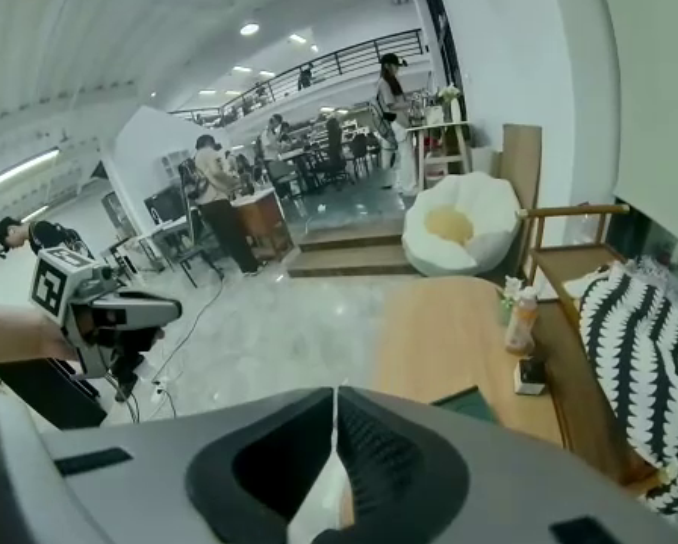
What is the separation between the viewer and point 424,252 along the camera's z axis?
1.526 metres

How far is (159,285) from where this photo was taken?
319.2 cm

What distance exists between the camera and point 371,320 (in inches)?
59.15

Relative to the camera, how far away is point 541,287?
1071 mm

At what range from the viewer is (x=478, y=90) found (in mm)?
1713

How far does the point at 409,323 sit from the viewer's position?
31.24 inches

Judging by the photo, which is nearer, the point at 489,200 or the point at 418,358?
the point at 418,358

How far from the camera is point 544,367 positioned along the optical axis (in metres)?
0.432

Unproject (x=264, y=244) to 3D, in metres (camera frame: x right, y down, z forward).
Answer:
(-0.864, -0.317, 2.572)

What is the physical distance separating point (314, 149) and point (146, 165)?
11.274 feet

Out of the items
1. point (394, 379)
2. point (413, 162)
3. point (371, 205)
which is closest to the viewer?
point (394, 379)

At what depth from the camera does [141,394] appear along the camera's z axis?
52.63 inches

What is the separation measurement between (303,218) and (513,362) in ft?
9.507

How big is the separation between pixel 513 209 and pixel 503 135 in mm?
675

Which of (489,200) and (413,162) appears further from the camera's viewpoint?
(413,162)

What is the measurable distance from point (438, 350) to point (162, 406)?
1771 mm

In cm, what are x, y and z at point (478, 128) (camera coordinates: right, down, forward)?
(151.7, -157.3, 204.6)

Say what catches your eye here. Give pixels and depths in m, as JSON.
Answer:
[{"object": "bottle", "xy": [522, 320], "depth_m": 0.498}, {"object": "container", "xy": [478, 405], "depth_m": 0.425}]
